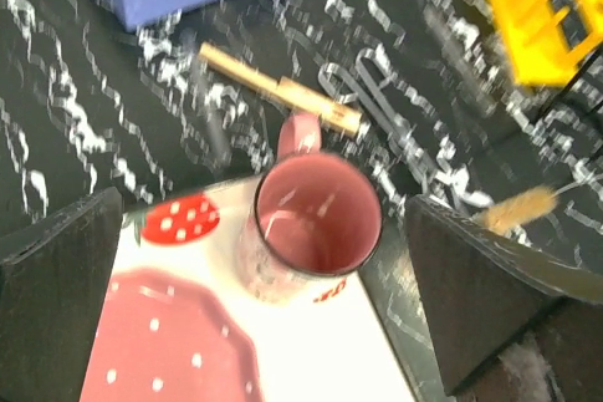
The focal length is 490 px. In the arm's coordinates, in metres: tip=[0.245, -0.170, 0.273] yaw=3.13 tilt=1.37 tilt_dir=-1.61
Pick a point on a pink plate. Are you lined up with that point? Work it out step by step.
Pink plate: pixel (172, 369)
Going straight down, the gripper lands at: (212, 324)
Offset right in the picture ≈ -0.027 m
Offset up in the picture ≈ -0.031 m
Picture right, in the arm's axes = (cos(yaw), sin(yaw)) = (cos(3.13), sin(3.13)) = (-1.000, 0.012)
Picture up, in the arm's axes = (-sin(yaw), cos(yaw)) = (-0.012, -1.000)
Move = offset right × picture right + offset up × picture up = -0.027 × (-1.000, 0.012) + (-0.031) × (-0.012, -1.000) = (0.027, 0.031) m
New position = tip + move = (0.245, -0.170) + (0.027, 0.031) = (0.272, -0.139) m
Distance to move = √(0.027² + 0.031²) = 0.041 m
Lined up (within 0.02 m)? 0.041 ≥ 0.02, so no
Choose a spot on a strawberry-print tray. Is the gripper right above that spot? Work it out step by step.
Strawberry-print tray: pixel (317, 373)
Going straight down, the gripper lands at: (212, 324)
Offset right in the picture ≈ 0.085 m
Offset up in the picture ≈ -0.032 m
Picture right, in the arm's axes = (cos(yaw), sin(yaw)) = (cos(3.13), sin(3.13)) = (-1.000, 0.012)
Picture up, in the arm's axes = (-sin(yaw), cos(yaw)) = (-0.012, -1.000)
Move = offset right × picture right + offset up × picture up = 0.085 × (-1.000, 0.012) + (-0.032) × (-0.012, -1.000) = (-0.085, 0.033) m
New position = tip + move = (0.245, -0.170) + (-0.085, 0.033) = (0.160, -0.137) m
Distance to move = √((-0.085)² + 0.033²) = 0.091 m
Lined up (within 0.02 m)? 0.091 ≥ 0.02, so no
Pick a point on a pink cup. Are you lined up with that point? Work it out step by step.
Pink cup: pixel (312, 225)
Going straight down, the gripper lands at: (212, 324)
Offset right in the picture ≈ 0.079 m
Offset up in the picture ≈ 0.082 m
Picture right, in the arm's axes = (cos(yaw), sin(yaw)) = (cos(3.13), sin(3.13)) = (-1.000, 0.012)
Picture up, in the arm's axes = (-sin(yaw), cos(yaw)) = (-0.012, -1.000)
Move = offset right × picture right + offset up × picture up = 0.079 × (-1.000, 0.012) + 0.082 × (-0.012, -1.000) = (-0.080, -0.081) m
New position = tip + move = (0.245, -0.170) + (-0.080, -0.081) = (0.165, -0.251) m
Distance to move = √((-0.080)² + (-0.081)²) = 0.114 m
Lined up (within 0.02 m)? 0.114 ≥ 0.02, so no
